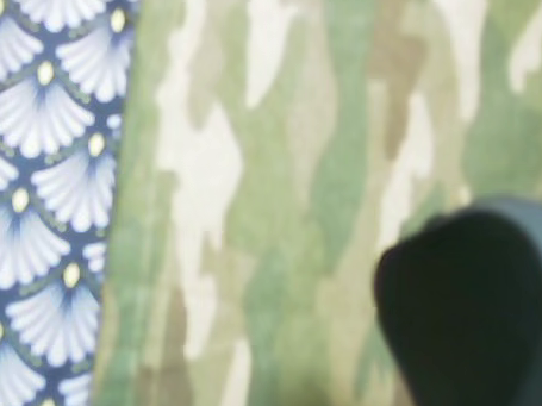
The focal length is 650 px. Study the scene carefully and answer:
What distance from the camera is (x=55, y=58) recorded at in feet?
0.637

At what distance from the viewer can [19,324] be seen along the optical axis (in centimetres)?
17.5

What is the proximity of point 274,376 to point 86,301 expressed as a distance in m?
0.057

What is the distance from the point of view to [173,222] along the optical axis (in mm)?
183

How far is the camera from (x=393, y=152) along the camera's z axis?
0.622ft

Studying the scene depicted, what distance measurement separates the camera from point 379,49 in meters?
0.197

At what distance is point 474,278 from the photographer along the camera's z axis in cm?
8.0

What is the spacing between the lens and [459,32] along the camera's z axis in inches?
7.82

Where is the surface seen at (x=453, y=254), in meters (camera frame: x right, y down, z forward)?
(0.022, 0.007, 0.083)

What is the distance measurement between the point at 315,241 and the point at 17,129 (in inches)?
3.69

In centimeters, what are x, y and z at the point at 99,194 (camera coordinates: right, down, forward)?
(-5.0, -0.3, 18.5)

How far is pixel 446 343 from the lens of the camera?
0.085 meters

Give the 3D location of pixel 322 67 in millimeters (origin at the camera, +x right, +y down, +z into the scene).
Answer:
(13, -38, 195)

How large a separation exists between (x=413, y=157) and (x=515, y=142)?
0.027m

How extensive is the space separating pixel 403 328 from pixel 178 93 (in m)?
0.119

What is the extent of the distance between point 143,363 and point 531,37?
0.139 meters

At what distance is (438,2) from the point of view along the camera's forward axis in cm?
20.1

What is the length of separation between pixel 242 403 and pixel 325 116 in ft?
0.274
